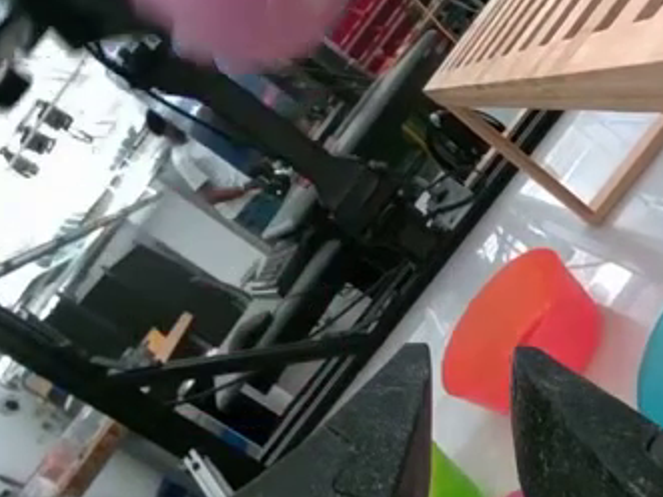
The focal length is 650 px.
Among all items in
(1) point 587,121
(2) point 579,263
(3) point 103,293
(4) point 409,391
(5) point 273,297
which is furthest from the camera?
(3) point 103,293

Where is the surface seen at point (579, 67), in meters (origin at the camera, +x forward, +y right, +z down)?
(0.187, 0.074, -0.054)

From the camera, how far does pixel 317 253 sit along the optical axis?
4.359ft

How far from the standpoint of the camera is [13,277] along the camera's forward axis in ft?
12.236

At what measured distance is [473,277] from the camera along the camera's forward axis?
26.83 inches

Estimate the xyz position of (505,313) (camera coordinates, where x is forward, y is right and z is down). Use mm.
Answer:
(475, 132, 49)

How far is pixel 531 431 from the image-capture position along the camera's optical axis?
92 mm

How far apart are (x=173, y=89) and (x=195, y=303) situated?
321.0cm

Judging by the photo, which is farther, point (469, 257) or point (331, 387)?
point (331, 387)

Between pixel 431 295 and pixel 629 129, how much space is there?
1.007 ft

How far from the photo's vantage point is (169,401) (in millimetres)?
850

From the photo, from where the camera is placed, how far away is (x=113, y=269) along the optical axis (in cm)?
376.9

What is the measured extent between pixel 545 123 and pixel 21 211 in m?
3.487

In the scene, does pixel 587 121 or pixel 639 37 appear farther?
pixel 587 121

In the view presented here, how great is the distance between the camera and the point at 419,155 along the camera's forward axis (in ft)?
4.539

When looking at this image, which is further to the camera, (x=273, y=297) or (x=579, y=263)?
(x=273, y=297)

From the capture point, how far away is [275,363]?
830 mm

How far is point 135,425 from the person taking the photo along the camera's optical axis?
828 millimetres

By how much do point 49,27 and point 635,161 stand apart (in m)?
0.423

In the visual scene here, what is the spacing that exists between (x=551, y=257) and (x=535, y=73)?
8.85 inches

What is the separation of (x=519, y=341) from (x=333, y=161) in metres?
0.331

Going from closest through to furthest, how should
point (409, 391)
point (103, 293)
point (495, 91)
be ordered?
point (409, 391) < point (495, 91) < point (103, 293)

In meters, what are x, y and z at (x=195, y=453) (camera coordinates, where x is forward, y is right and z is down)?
(0.837, -0.168, 0.259)
